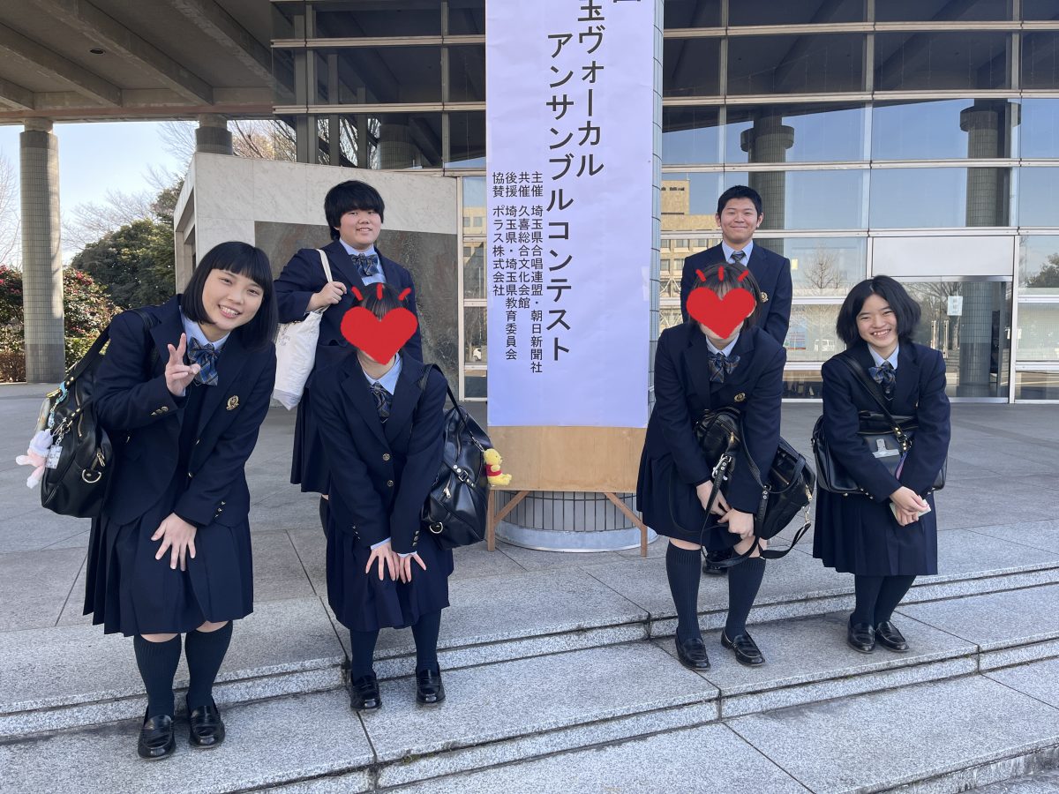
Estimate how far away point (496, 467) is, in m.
2.53
